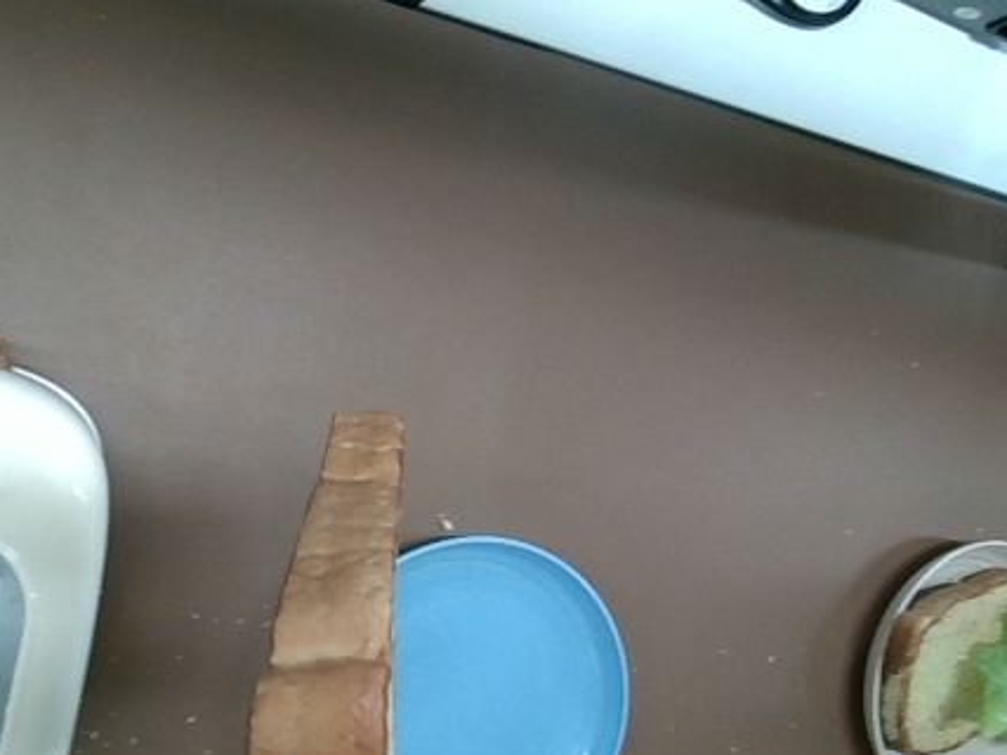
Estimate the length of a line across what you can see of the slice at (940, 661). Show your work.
Real size ≈ 12.2 cm
Endpoints: (912, 753), (966, 579)
Apparent size = sqrt((966 - 912)^2 + (753 - 579)^2) = 182 px
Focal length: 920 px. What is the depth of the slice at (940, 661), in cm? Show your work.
Distance from the camera = focal length * real size / apparent size = 920 * 12.2 / 182 = 61.7 cm
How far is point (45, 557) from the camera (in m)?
0.290
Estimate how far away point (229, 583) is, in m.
0.472
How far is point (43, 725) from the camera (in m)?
0.293
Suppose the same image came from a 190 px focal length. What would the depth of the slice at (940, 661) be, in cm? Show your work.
Distance from the camera = focal length * real size / apparent size = 190 * 12.2 / 182 = 12.7 cm
